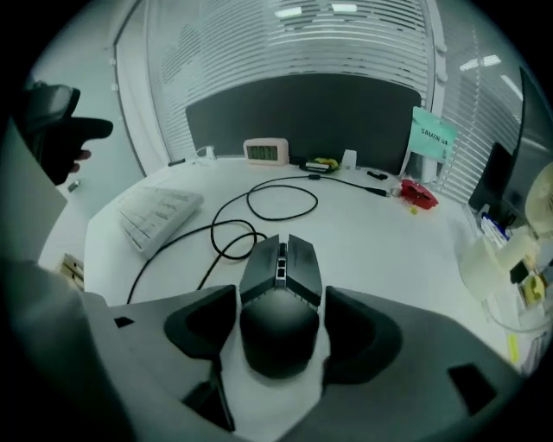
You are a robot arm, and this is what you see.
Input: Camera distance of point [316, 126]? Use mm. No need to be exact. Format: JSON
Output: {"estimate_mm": 309}
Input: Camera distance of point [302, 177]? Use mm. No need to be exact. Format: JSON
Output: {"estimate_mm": 303}
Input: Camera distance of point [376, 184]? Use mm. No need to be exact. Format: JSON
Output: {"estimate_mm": 271}
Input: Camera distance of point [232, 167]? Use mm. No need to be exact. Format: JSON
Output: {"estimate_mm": 396}
